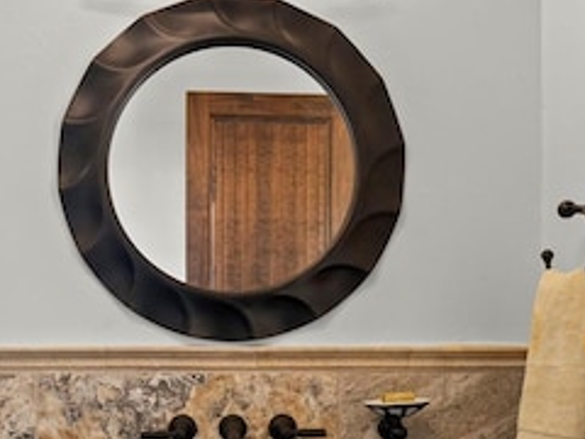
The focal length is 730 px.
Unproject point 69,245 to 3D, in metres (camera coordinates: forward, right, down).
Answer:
(1.41, -0.44, 0.05)

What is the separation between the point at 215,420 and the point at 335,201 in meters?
0.49

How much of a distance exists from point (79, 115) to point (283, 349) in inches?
23.9

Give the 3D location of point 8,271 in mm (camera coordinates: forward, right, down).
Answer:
(1389, -560, 104)

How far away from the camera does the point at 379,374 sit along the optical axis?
1434mm

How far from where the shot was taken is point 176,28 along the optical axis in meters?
1.47

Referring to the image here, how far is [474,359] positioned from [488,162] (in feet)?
1.30

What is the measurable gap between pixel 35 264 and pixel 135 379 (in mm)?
299

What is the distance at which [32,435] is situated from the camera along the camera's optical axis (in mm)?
1336

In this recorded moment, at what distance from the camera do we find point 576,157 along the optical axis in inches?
56.3

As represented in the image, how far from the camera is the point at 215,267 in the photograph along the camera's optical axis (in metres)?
1.42

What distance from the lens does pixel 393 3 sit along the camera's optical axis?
155 centimetres

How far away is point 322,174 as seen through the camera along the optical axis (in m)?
1.48

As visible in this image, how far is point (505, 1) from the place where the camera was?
5.20 feet

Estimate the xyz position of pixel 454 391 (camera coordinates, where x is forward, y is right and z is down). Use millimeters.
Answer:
(1453, 315, 343)

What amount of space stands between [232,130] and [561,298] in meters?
0.67

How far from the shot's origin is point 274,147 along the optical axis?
4.86 feet

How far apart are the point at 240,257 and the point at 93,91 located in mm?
432
